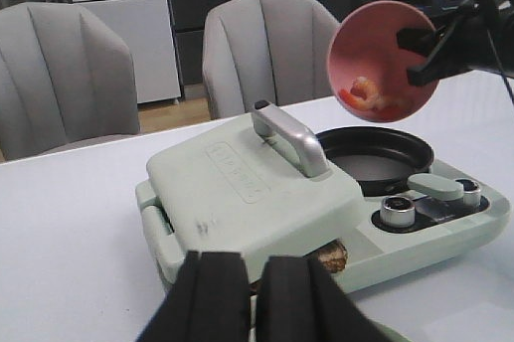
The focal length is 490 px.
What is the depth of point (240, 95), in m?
1.434
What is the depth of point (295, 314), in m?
0.094
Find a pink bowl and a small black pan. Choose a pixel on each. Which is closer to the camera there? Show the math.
Pink bowl: pixel (363, 48), depth ~ 57.1 cm
Small black pan: pixel (379, 156), depth ~ 64.6 cm
Compare the depths: 57.1 < 64.6
Closer: pink bowl
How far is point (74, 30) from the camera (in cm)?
164.4
